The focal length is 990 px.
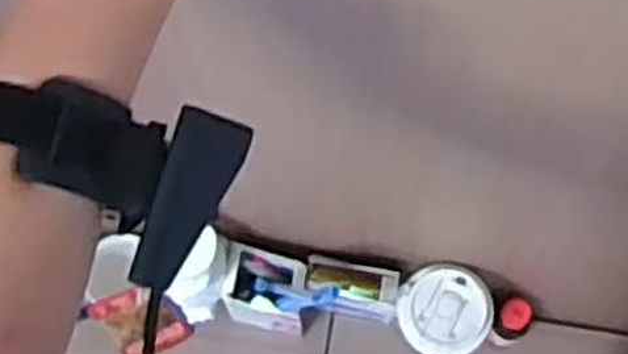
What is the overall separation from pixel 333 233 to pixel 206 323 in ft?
0.724

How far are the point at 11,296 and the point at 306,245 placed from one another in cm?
62.9

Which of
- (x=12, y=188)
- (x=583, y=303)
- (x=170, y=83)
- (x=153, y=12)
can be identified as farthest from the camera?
(x=583, y=303)

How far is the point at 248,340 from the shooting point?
108.6 centimetres

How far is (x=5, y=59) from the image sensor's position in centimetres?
33.5

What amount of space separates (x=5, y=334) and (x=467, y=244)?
70.2cm

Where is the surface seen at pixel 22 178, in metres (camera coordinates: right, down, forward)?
(-0.096, 0.000, 0.327)

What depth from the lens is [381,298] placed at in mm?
967

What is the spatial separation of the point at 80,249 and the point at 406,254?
651 millimetres

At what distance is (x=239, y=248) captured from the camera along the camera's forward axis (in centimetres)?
97.8

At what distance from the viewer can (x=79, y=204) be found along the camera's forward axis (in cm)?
33.8

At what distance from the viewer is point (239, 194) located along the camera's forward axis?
0.904 m

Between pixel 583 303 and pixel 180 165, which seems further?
pixel 583 303

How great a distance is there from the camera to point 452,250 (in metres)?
0.967

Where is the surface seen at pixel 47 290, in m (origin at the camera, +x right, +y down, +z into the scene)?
(-0.089, 0.038, 0.329)

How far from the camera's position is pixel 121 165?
1.171ft

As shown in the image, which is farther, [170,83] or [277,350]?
[277,350]

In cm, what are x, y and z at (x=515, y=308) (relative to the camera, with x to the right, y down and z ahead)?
(20.7, 13.5, 100.7)

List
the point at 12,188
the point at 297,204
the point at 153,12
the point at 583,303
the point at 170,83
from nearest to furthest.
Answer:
the point at 12,188 → the point at 153,12 → the point at 170,83 → the point at 297,204 → the point at 583,303

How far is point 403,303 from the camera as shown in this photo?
0.952 m

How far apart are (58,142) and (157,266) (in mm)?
67

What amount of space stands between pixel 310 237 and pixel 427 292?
4.84 inches

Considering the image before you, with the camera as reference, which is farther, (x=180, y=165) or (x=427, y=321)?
(x=427, y=321)
